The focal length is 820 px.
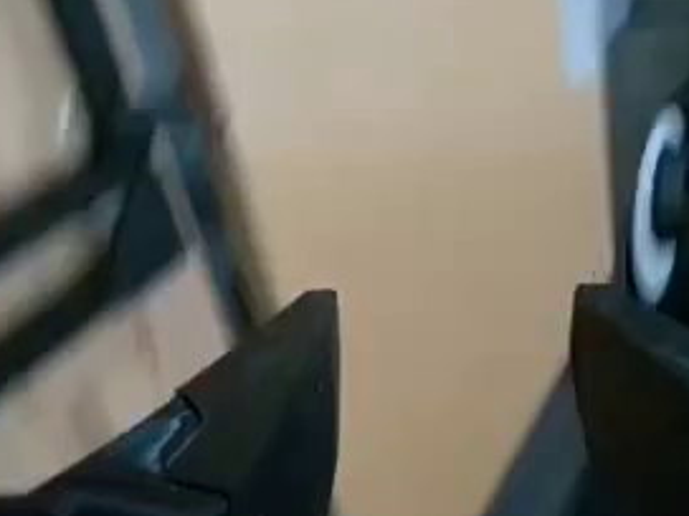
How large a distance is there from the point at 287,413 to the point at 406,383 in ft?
2.311

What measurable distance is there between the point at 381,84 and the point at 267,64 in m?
0.148

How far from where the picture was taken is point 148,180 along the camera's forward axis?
435mm

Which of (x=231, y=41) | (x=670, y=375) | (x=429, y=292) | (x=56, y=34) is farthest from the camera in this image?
(x=429, y=292)

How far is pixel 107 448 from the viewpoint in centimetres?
6.7

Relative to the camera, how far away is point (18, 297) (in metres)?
0.396

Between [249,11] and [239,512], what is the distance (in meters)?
0.495

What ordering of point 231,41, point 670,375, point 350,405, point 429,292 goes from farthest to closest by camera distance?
point 429,292 > point 350,405 > point 231,41 > point 670,375

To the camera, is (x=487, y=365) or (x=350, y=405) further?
(x=487, y=365)

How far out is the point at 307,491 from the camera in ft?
0.295

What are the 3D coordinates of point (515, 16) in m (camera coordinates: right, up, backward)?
(0.188, 0.266, -0.878)

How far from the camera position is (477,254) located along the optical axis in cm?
87.4

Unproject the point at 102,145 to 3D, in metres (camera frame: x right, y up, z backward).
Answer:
(-0.125, 0.059, -0.423)

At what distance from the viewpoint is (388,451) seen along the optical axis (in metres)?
0.761

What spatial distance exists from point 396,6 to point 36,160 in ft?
1.206

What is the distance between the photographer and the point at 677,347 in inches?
3.27

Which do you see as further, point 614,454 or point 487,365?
point 487,365

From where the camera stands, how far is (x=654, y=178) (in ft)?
5.571

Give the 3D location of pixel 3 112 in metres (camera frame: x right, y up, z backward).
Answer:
(-0.160, 0.069, -0.385)

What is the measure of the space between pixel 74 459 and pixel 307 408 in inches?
15.64

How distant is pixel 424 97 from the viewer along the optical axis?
0.728 meters

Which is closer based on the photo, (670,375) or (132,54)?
(670,375)

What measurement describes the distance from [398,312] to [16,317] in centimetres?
40.5
